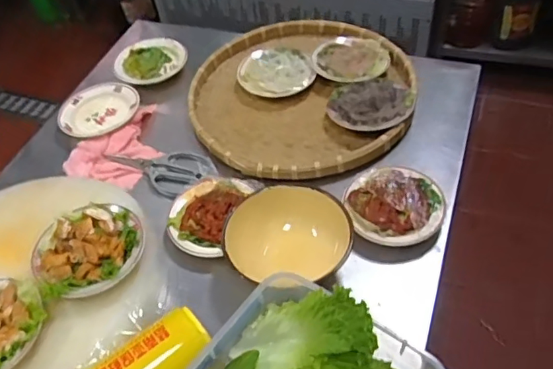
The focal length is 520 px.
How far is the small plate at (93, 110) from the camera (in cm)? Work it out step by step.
Endpoints: (58, 126), (139, 95)
Actual span ≈ 16.5 cm
Span in pixels = √((139 - 58)² + (126 - 95)²) = 87 px
Depth = focal length · actual span / span in pixels = 520 · 16.5 / 87 = 98.6 cm
